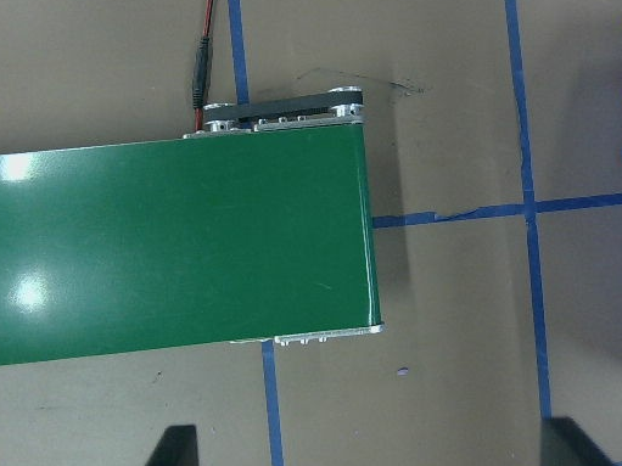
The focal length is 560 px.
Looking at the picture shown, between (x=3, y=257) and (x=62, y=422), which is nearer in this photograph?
(x=3, y=257)

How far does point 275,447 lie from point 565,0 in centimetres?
45.8

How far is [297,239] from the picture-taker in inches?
16.13

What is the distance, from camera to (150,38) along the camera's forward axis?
466 millimetres

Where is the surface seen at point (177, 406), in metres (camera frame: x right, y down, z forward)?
(-0.113, 0.147, 0.480)

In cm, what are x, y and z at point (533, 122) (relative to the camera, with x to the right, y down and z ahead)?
(19.2, -9.6, 47.9)

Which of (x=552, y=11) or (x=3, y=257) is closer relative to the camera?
(x=3, y=257)

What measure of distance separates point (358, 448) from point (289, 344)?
0.108 m

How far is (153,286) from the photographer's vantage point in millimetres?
407

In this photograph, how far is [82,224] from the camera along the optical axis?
406 mm

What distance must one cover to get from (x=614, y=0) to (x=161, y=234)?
1.405ft

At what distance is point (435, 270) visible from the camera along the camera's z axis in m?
0.482

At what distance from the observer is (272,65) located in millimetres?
470

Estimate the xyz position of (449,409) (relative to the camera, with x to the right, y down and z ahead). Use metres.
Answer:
(0.120, 0.153, 0.487)

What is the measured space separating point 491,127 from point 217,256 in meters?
0.257

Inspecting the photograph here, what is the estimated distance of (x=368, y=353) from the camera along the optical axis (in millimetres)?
483

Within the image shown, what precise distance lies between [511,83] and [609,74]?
0.286 ft

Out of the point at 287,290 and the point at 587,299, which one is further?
the point at 587,299

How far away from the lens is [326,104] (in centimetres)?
40.9

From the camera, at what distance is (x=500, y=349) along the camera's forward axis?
1.596 feet

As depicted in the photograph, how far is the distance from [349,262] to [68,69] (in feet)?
0.923
